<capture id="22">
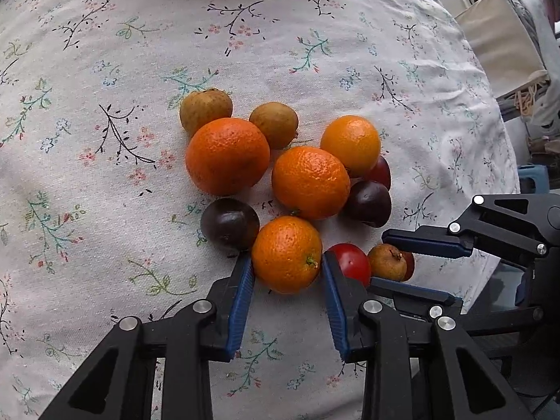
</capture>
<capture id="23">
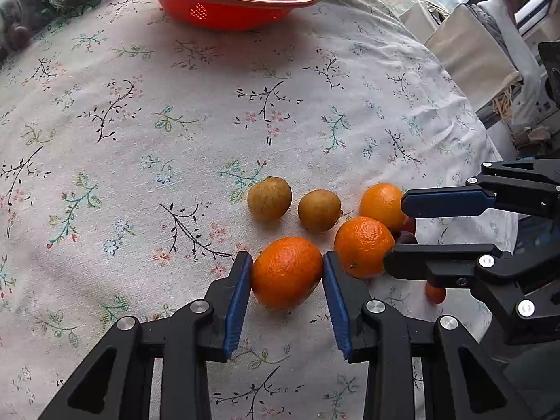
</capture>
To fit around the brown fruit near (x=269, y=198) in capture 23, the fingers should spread 27 millimetres.
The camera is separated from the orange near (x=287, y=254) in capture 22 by 107 millimetres.
